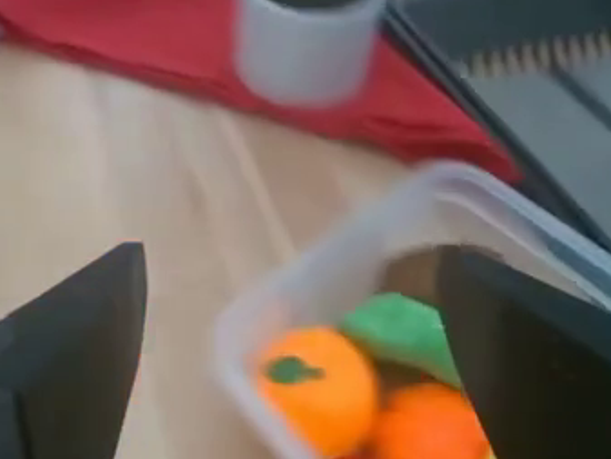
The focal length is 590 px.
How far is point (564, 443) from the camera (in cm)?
7.1
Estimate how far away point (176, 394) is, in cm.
28.1
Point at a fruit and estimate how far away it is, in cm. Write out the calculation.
Pixel: (314, 378)
Endpoints: (278, 340), (370, 433)
Apparent size = sqrt((370 - 278)^2 + (433 - 340)^2) = 131 px
Physical size: about 5.3 cm
Distance = focal length * physical size / apparent size = 590 * 5.3 / 131 = 23.9 cm
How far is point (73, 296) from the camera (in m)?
0.081
